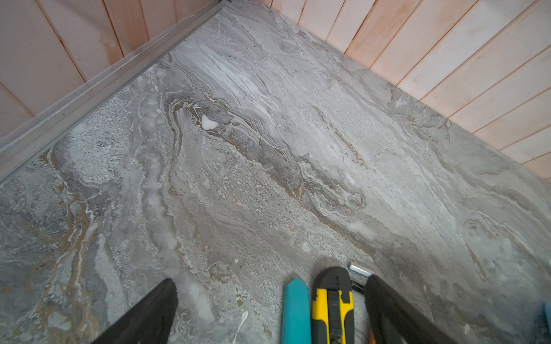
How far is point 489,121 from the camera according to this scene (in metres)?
0.424

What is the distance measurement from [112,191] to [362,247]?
27.5cm

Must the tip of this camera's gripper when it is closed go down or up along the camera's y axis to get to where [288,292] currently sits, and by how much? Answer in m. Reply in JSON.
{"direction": "down", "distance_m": 0.053}

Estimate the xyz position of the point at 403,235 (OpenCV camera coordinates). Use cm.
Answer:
(18.0, 7.4, 25.9)

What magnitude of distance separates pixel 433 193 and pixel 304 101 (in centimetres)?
24.9

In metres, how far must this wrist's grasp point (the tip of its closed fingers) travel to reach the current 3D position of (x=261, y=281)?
0.105

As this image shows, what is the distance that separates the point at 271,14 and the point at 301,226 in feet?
1.294

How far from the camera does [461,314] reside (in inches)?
9.30

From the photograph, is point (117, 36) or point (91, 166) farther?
point (117, 36)

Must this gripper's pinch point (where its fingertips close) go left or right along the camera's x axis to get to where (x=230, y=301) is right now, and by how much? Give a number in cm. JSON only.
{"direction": "left", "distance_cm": 3.6}

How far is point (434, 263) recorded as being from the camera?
25.5 centimetres

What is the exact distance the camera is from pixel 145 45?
1.070 ft

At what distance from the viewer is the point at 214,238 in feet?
0.632

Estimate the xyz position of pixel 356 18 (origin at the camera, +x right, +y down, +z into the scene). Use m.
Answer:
(0.173, -0.296, 0.385)

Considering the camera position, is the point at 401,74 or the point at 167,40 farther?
the point at 401,74

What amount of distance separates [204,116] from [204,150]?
0.048m

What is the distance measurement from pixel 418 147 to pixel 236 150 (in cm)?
32.8

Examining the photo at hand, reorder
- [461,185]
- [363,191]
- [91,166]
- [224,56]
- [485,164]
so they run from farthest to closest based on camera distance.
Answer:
[485,164] → [461,185] → [224,56] → [363,191] → [91,166]

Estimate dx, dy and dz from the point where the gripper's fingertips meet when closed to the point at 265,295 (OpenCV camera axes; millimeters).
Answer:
(-4, 55, 91)

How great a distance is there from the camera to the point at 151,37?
1.092ft

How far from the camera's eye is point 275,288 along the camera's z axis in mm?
190

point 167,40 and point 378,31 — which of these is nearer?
point 167,40

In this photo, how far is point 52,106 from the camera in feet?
0.799

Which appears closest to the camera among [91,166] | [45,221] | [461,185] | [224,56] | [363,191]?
[45,221]

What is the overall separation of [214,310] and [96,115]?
225mm

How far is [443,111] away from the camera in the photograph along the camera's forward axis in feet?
1.458

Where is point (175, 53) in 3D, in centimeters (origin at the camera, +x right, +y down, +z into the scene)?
(-13.4, -16.5, 27.5)
